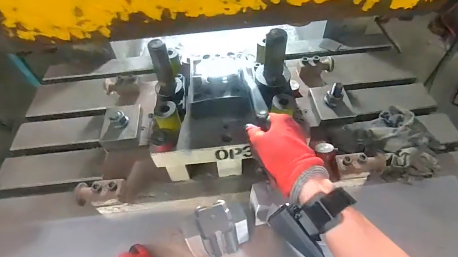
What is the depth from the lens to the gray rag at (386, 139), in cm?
62.3
